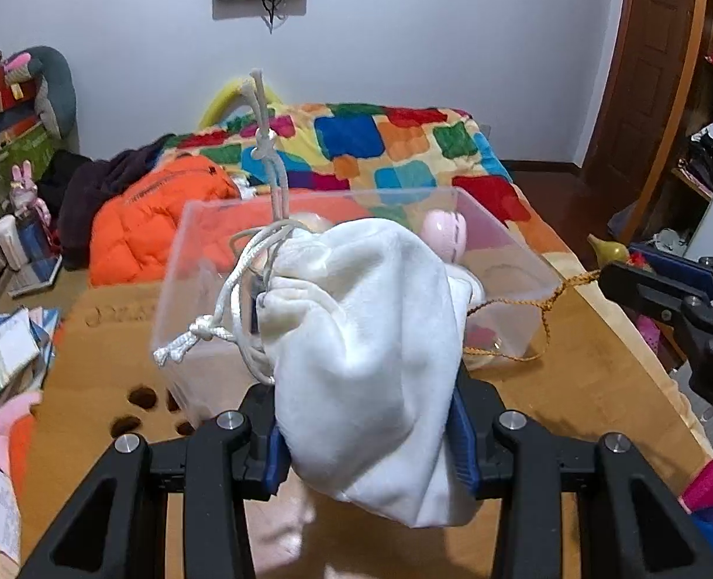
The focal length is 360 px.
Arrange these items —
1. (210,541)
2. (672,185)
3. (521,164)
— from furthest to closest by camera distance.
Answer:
1. (521,164)
2. (672,185)
3. (210,541)

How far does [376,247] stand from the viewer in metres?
0.091

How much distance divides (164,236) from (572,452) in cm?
41.5

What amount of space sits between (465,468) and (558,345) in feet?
0.831

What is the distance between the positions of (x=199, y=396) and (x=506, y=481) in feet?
0.566

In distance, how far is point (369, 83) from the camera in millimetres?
1515

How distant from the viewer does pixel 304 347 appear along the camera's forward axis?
0.261ft

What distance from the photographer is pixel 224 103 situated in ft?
4.588

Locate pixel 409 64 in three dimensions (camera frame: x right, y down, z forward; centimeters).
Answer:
(24.6, -108.2, 147.2)

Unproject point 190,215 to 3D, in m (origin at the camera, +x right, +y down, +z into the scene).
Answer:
(-0.131, -0.056, 0.257)

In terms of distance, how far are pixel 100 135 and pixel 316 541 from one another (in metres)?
1.903

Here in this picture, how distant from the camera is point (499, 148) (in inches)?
76.15

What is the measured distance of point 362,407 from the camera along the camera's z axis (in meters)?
0.077

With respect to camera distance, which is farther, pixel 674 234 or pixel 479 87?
pixel 479 87

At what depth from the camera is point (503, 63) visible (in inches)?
60.29

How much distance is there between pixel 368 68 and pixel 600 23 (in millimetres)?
1554

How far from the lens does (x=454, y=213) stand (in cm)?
30.4

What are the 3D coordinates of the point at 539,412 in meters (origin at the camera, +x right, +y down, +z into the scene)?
(0.130, 0.091, 0.225)

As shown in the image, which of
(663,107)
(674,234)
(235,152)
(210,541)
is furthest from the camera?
(663,107)

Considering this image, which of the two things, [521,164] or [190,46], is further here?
[521,164]

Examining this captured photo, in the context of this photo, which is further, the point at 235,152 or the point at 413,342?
the point at 235,152

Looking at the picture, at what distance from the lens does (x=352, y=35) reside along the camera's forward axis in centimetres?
132.7
